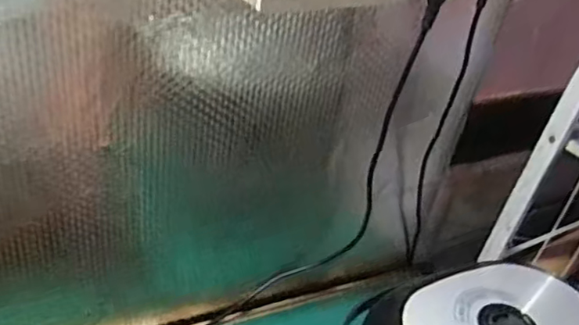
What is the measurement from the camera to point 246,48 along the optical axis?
696 mm

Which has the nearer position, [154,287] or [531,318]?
[531,318]

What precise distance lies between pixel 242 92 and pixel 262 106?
0.038 meters

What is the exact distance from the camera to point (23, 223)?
671mm

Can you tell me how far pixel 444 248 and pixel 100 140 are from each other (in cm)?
76.6

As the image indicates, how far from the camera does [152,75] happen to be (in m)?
0.649

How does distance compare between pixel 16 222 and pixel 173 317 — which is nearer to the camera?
pixel 16 222

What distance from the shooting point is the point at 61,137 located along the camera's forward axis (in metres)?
0.632

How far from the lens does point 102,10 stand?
1.920 ft

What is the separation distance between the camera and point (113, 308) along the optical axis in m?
0.819

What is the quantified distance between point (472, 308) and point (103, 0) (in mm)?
496

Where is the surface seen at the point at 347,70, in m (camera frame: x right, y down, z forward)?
(0.070, -0.115, 0.784)

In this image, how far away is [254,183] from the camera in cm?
81.5

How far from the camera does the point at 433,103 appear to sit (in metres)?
0.879

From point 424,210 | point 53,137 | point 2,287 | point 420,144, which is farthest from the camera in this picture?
point 424,210

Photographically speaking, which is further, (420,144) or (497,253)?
(497,253)

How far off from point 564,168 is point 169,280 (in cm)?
60.8

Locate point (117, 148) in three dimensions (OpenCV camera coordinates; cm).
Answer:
(-20.2, -1.7, 68.1)

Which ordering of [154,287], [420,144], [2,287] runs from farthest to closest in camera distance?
[420,144], [154,287], [2,287]

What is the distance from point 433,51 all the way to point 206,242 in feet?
1.327

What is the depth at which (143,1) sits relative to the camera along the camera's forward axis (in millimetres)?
602

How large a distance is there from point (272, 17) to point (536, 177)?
53.0 centimetres

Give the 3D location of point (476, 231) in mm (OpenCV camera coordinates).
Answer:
(338, 130, 1133)
